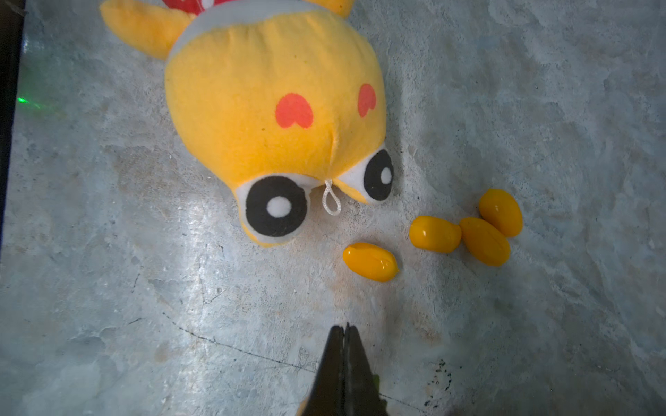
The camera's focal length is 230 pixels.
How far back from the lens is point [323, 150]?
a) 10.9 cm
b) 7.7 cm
a

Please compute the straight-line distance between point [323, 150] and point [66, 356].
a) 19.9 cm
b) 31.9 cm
a

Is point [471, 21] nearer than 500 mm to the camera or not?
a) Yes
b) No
a

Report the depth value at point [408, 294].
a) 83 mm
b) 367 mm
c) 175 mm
c

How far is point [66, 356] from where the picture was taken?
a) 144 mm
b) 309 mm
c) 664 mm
a

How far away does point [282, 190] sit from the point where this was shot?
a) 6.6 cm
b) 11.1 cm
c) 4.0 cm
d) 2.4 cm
b

